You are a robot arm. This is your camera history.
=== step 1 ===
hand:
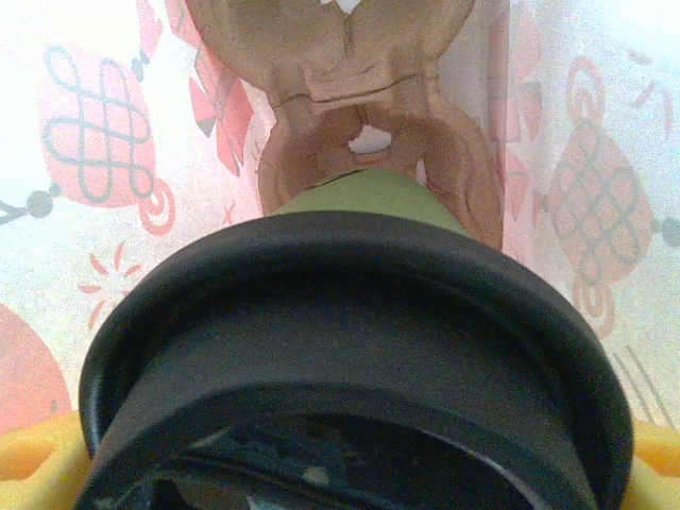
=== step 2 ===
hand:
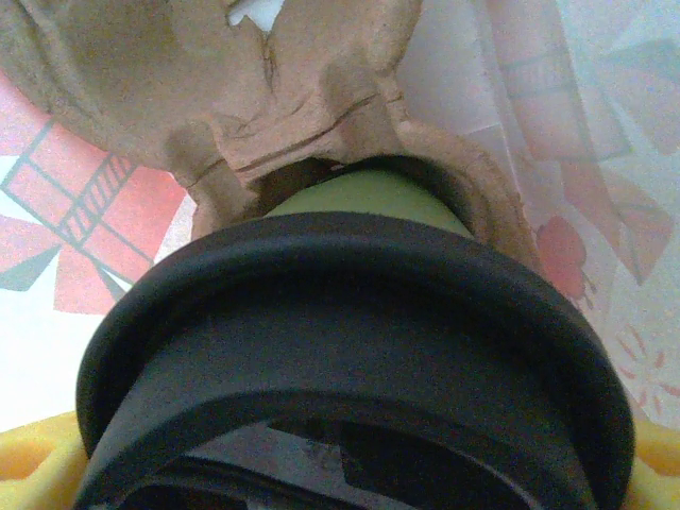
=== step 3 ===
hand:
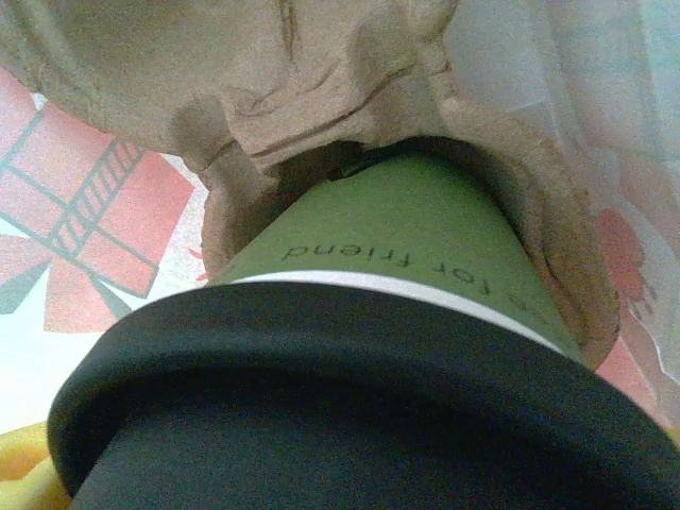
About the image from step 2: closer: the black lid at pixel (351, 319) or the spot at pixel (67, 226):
The black lid at pixel (351, 319)
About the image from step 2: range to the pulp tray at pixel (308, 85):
129 mm
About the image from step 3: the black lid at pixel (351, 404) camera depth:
50 mm
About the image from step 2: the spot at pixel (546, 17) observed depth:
124 mm
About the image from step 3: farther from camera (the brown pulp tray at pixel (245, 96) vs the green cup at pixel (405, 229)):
The brown pulp tray
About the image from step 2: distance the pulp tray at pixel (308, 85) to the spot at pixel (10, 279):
188 mm
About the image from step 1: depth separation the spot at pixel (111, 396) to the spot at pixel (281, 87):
121 mm
